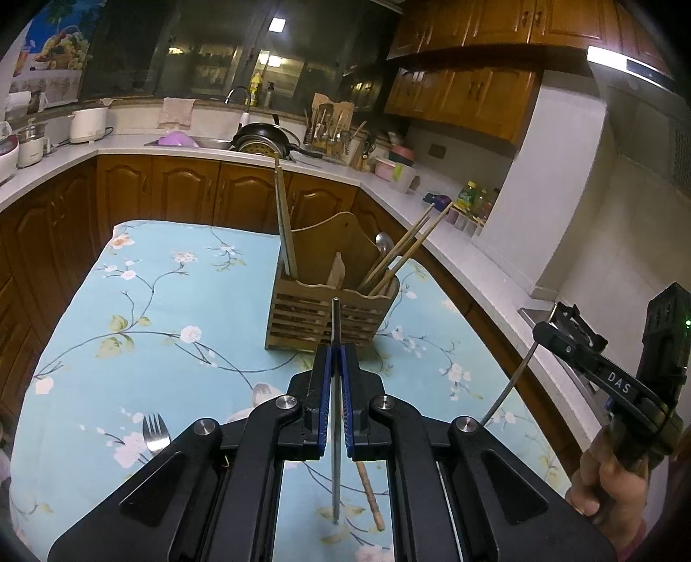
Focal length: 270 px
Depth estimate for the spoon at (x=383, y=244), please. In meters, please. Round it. Approximately 0.36 meters
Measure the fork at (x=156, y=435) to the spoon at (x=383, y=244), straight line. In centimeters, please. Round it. Approximately 36 centimeters
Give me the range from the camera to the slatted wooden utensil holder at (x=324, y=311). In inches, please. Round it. Approximately 13 inches
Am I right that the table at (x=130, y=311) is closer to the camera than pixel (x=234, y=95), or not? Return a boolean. True
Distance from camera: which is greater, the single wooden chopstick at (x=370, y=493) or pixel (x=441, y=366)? Pixel (x=441, y=366)
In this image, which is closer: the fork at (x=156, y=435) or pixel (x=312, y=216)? The fork at (x=156, y=435)
